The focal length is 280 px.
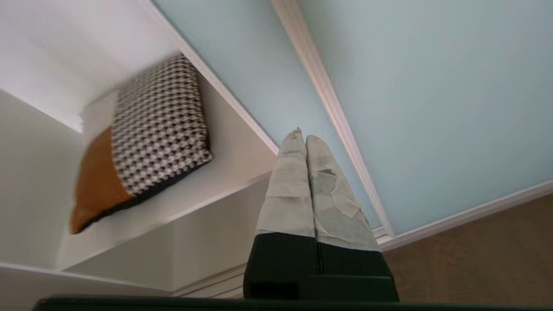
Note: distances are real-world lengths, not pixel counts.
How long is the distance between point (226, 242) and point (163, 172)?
1.838 ft

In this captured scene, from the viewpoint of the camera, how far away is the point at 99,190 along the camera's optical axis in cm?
66.0

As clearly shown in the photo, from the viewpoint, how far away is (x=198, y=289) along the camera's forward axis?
1060 mm

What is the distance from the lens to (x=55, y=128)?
90.8 centimetres

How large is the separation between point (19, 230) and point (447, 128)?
1.009 meters

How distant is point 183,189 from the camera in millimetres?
672

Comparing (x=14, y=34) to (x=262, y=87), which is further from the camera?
(x=14, y=34)

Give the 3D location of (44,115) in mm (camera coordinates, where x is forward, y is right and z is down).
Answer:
(888, -759, -136)

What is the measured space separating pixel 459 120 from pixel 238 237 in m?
0.872

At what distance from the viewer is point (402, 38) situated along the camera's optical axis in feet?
0.967

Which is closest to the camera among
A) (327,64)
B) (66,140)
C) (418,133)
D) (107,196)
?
(327,64)

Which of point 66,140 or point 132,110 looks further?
point 66,140

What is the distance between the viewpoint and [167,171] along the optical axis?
2.072 ft

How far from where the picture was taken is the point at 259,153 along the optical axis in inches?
24.44

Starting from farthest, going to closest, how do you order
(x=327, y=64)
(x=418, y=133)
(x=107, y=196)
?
(x=107, y=196)
(x=418, y=133)
(x=327, y=64)

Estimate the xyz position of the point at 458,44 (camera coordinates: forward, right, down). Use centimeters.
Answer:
(31.7, 20.7, -13.1)

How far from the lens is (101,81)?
0.848m

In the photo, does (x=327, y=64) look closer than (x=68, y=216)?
Yes

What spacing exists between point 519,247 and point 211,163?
2.971 ft

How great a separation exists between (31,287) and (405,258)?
3.465 feet

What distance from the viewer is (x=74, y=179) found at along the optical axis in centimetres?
89.7

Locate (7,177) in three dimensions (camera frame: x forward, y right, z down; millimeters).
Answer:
(731, -721, 53)

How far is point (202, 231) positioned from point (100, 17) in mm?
827
